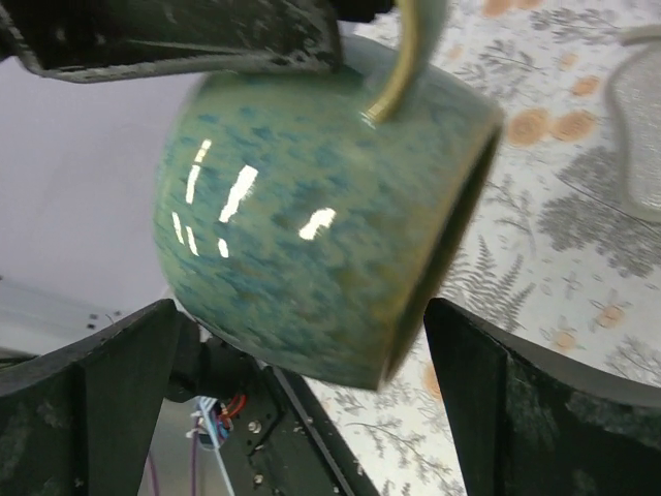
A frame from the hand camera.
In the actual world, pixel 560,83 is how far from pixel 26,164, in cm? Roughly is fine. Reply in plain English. The segment joining pixel 560,83 and pixel 26,164 has a length of 72 cm.
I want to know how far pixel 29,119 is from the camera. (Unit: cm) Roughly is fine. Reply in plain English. Pixel 29,119 lies at roughly 63 cm from the camera.
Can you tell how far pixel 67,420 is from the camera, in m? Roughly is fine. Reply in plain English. Pixel 67,420 has a depth from the camera of 0.08 m.
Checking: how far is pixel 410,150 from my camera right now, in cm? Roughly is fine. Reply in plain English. In this image, the depth of pixel 410,150 is roughly 10 cm.
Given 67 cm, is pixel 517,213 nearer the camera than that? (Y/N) Y
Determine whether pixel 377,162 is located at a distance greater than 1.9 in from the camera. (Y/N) Y
